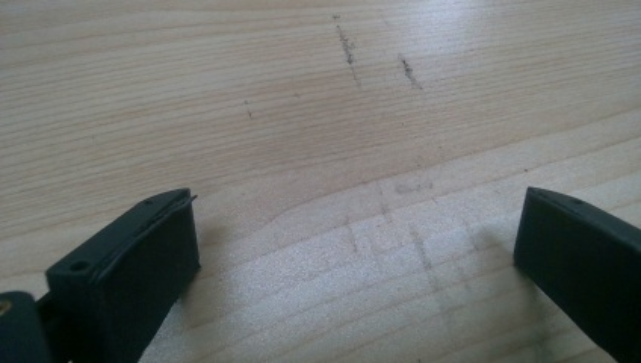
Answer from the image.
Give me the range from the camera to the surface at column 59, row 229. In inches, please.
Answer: 4.1
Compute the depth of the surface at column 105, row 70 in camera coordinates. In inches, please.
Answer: 5.2
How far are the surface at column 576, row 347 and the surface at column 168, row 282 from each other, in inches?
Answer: 4.2
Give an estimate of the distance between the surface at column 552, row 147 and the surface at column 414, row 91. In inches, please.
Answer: 2.1
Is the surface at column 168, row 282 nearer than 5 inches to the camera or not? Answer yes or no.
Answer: yes
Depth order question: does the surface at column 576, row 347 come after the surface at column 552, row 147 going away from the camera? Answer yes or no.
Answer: no
